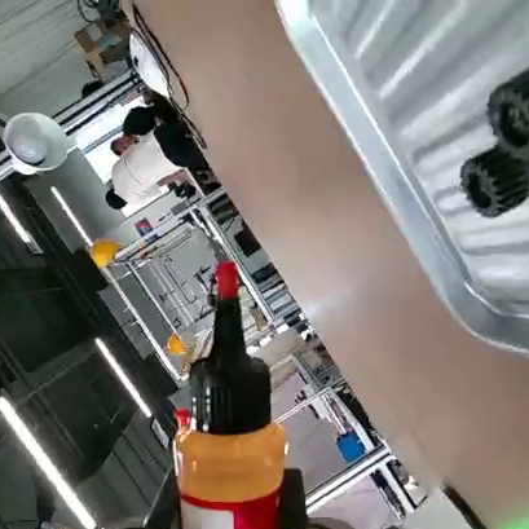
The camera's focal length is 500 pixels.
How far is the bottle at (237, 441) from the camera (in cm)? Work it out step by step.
Actual size ≈ 2.8 cm
Opposite edges: (175, 441), (286, 441)
Size in pixels = 286 − 175 = 111 px
Depth = focal length × actual size / size in pixels = 500 × 2.8 / 111 = 12.6 cm
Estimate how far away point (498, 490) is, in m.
0.462
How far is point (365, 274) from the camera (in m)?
0.450
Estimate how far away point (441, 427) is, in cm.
52.9
